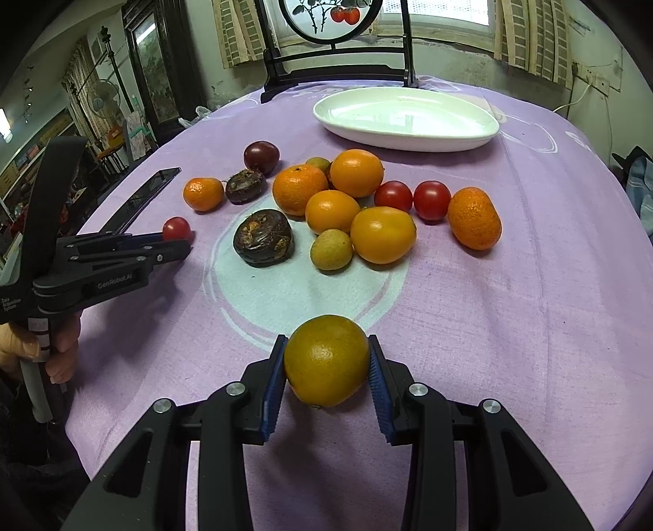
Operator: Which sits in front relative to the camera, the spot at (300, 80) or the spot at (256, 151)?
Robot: spot at (256, 151)
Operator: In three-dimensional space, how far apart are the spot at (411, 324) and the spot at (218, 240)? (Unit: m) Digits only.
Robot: 0.166
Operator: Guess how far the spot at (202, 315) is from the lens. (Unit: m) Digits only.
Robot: 0.158
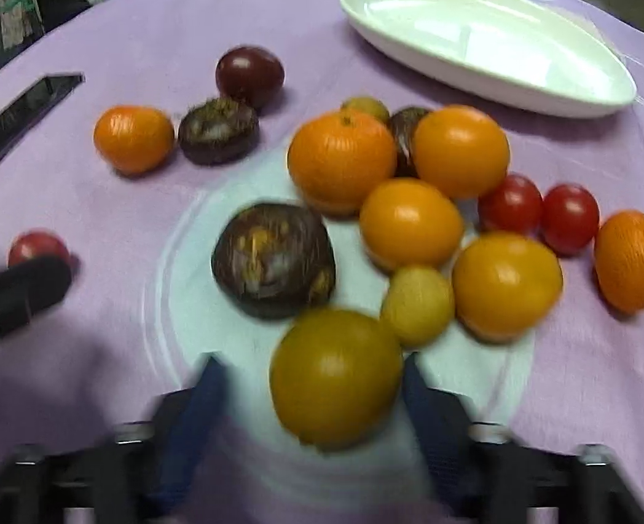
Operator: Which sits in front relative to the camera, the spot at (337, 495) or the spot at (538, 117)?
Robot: spot at (337, 495)
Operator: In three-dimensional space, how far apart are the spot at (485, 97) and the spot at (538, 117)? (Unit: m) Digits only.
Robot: 0.047
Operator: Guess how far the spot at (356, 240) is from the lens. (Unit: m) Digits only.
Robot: 0.155
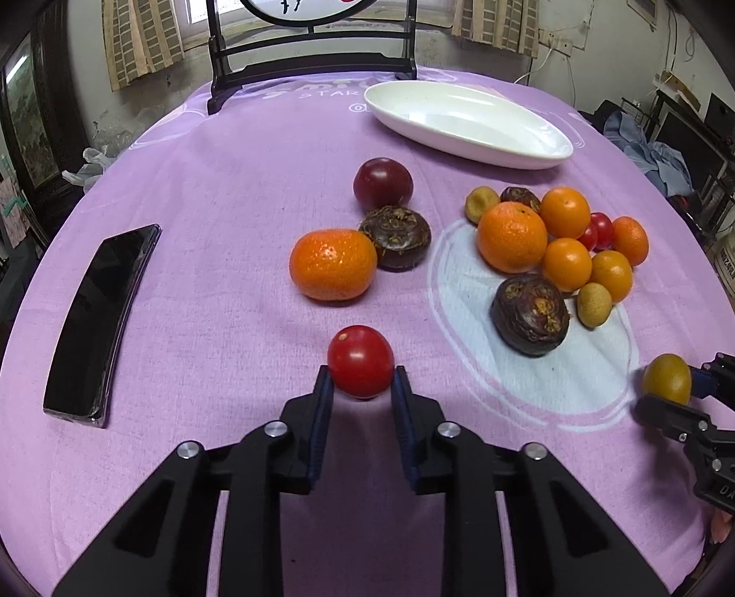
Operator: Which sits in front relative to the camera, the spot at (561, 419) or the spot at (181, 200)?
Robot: spot at (561, 419)
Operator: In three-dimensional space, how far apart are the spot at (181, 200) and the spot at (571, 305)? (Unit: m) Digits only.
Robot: 0.308
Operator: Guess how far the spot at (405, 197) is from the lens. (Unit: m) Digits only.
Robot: 0.178
